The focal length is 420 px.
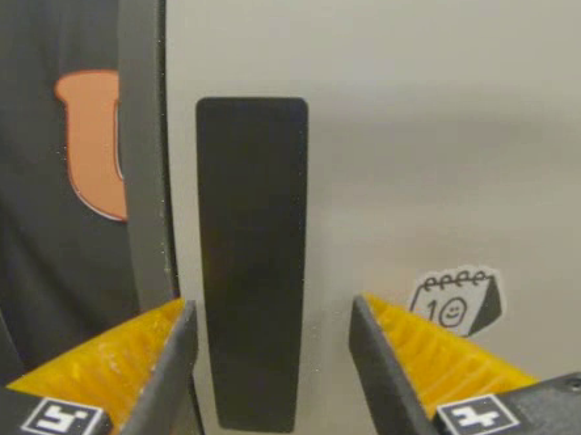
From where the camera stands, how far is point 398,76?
13.6 centimetres

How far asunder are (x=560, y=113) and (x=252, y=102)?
0.394 feet

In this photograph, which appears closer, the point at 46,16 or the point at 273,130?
the point at 273,130

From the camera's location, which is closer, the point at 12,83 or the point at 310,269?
the point at 310,269

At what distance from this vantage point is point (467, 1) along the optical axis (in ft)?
0.414

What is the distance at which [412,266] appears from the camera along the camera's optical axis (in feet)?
0.523

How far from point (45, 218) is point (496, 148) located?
0.823 m

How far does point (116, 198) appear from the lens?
28.88 inches

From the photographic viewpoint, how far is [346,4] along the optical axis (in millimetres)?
129

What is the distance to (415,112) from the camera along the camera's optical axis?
0.460 feet

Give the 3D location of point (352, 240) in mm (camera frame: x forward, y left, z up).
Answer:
(156, -23, -10)

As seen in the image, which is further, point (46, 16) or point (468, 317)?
point (46, 16)

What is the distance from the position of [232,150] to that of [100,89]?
26.85 inches

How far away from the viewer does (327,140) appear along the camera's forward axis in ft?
0.472

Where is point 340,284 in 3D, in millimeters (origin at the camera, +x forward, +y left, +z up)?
(162, -19, -30)

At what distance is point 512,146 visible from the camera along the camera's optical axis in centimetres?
14.1

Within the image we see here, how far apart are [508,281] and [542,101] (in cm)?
8.5
